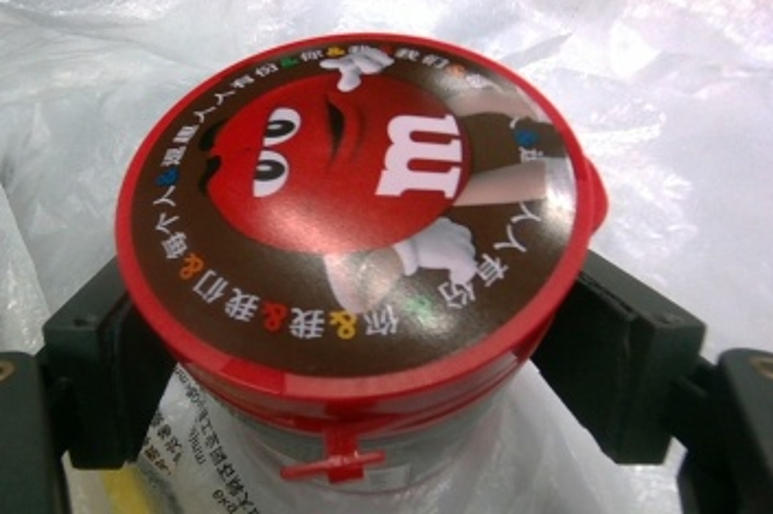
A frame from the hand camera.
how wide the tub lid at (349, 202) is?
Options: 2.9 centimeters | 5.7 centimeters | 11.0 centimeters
5.7 centimeters
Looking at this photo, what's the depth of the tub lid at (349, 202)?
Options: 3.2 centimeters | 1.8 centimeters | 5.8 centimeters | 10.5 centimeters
5.8 centimeters
